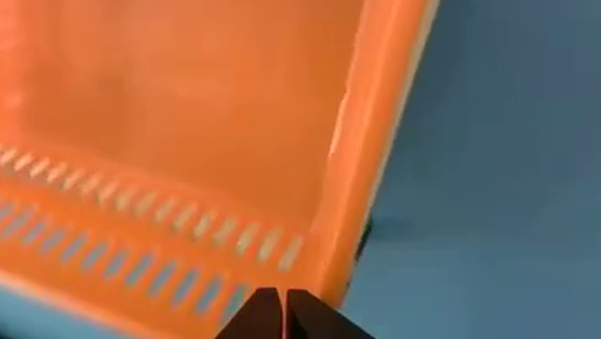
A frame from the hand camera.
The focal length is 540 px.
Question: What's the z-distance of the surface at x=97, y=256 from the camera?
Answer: Approximately 180 millimetres.

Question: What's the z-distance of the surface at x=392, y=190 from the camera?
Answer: Approximately 223 millimetres.

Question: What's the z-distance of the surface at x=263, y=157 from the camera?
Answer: Approximately 209 millimetres.

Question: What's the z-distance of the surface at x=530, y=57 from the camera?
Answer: Approximately 197 millimetres.

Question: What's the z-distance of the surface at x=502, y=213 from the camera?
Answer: Approximately 216 millimetres.

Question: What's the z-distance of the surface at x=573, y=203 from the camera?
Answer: Approximately 209 millimetres.

